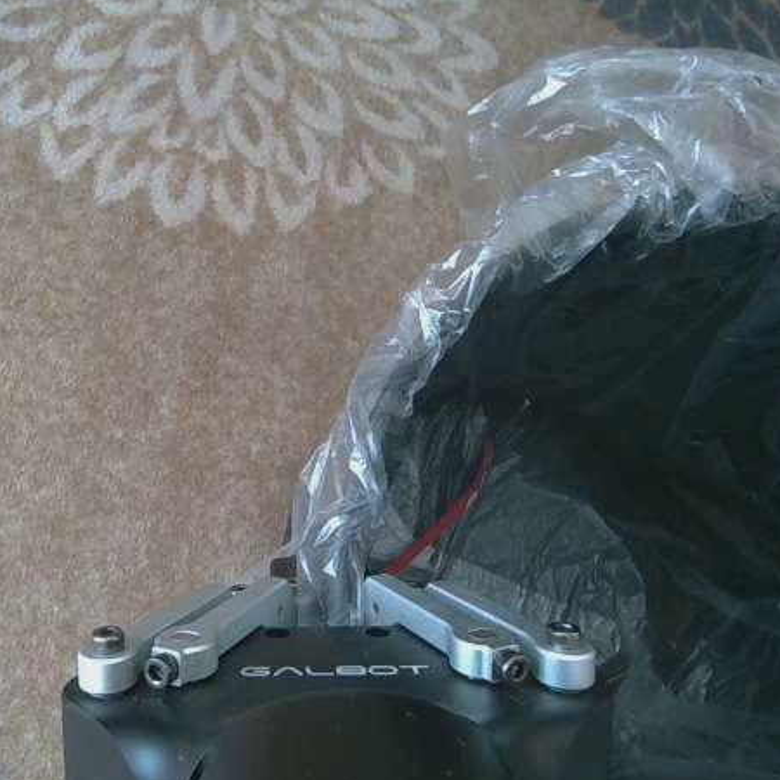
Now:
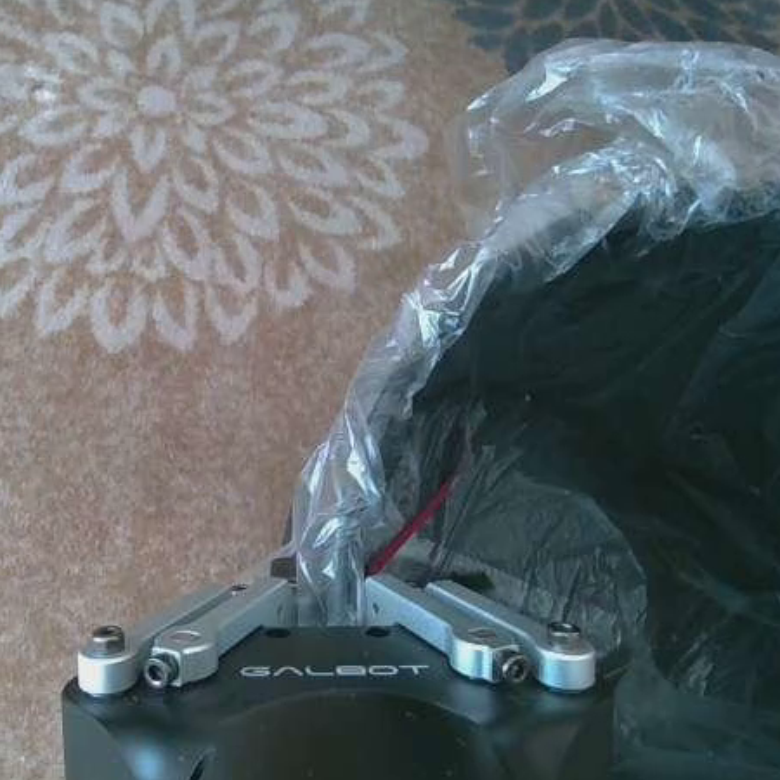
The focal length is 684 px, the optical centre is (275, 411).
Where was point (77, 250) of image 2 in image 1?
[140, 123]
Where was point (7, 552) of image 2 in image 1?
[53, 409]
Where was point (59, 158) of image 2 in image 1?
[128, 29]
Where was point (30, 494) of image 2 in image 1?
[78, 356]
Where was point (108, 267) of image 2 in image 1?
[170, 143]
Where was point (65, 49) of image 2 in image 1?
out of view
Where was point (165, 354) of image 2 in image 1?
[222, 235]
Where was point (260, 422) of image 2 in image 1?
[311, 311]
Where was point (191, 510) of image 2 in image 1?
[237, 388]
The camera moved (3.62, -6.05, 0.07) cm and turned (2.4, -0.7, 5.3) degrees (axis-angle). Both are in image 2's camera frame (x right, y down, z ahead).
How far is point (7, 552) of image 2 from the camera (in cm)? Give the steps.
Same point in image 1: (53, 409)
Lens distortion: small
Corrected for the turn = (53, 409) rotated by (-2.4, 0.7, -5.3) degrees = (64, 458)
Shift in y = 458 − 552 = -94 px
Pixels from centre = 458 − 411 = 47 px
Depth = (focal length × move down − pixels from centre × move ahead) ÷ shift = (684 × (-6.05) − 47 × 0.07) ÷ (-94) = (-4138.2 − 3.29) ÷ (-94) = -4141.49 ÷ (-94) = 44.1 cm
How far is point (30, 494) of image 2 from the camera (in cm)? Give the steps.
Same point in image 1: (78, 356)
Lens distortion: small
Corrected for the turn = (78, 356) rotated by (-2.4, 0.7, -5.3) degrees = (84, 403)
Shift in y = 403 − 494 = -91 px
Pixels from centre = 403 − 411 = -8 px
Depth = (focal length × move down − pixels from centre × move ahead) ÷ shift = (684 × (-6.05) − (-8) × 0.07) ÷ (-91) = (-4138.2 − (-0.56)) ÷ (-91) = -4137.64 ÷ (-91) = 45.5 cm
